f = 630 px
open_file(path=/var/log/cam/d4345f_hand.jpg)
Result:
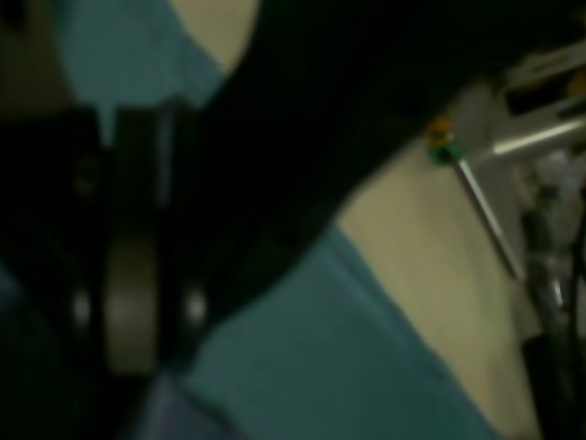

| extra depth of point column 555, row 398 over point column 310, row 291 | 0.336 m |
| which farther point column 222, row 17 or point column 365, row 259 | point column 365, row 259 |
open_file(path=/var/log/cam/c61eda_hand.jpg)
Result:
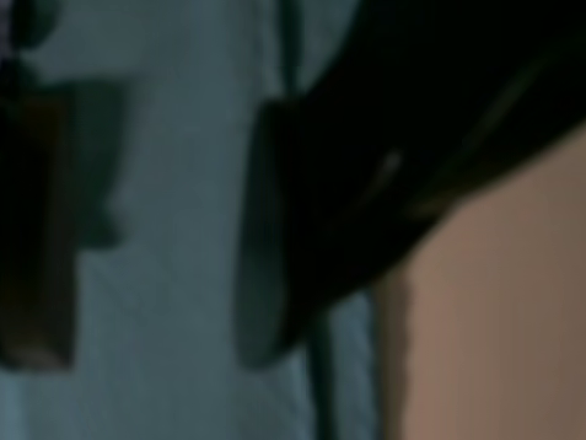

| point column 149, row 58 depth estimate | 0.271 m |
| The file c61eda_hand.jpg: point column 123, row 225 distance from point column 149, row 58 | 0.074 m |
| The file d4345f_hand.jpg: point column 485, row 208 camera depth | 0.792 m |
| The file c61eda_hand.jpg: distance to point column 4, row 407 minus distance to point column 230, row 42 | 0.041 m |
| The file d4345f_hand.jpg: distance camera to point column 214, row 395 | 0.226 m |
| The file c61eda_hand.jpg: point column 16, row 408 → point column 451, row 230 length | 0.223 m |
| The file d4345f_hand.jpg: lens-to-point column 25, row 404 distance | 0.151 m |
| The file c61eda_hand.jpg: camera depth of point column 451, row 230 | 0.240 m |
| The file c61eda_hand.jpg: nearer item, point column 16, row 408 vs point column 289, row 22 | point column 289, row 22 |
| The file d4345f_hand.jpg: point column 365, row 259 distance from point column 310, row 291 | 0.103 m |
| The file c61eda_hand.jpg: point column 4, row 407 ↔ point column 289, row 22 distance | 0.231 m |
